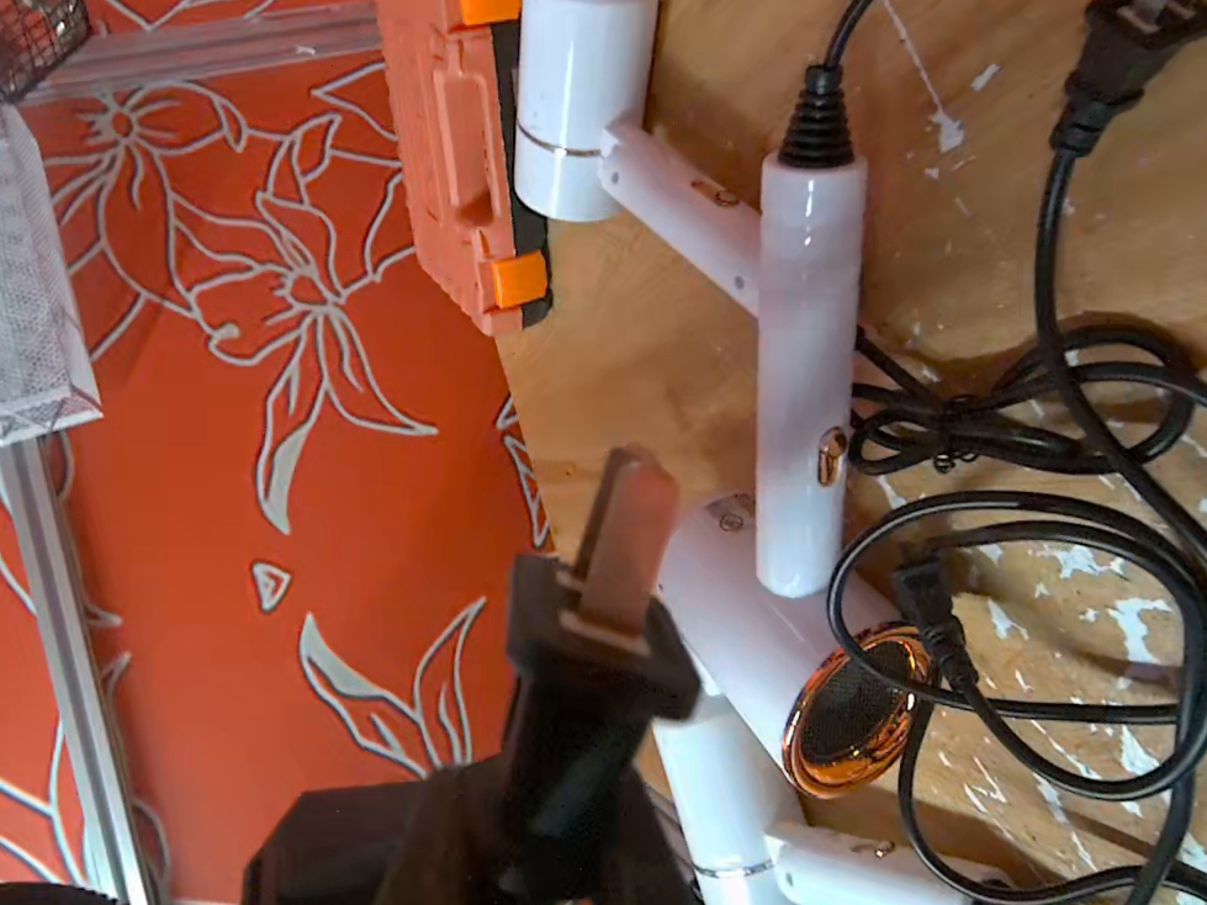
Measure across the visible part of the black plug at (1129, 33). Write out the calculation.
Actual size ~ 2.0 cm
Edges: (1097, 0), (1161, 67)
Apparent size = sqrt((1161 - 1097)**2 + (67 - 0)**2) = 93 px
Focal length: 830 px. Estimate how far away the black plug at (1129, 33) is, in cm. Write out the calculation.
Depth = focal length * actual size / apparent size = 830 * 2.0 / 93 = 17.8 cm
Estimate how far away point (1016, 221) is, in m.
0.26
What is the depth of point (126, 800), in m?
0.71
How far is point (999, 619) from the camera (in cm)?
30.1
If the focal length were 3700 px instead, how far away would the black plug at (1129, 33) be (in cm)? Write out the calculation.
Depth = focal length * actual size / apparent size = 3700 * 2.0 / 93 = 79.6 cm
